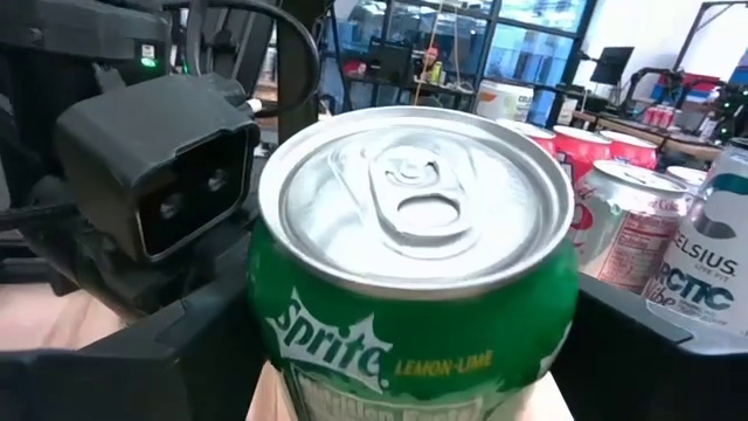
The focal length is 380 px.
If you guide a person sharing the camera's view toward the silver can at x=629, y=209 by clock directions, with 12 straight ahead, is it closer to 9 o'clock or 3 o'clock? 3 o'clock
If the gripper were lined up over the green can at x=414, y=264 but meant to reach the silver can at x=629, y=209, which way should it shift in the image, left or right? right
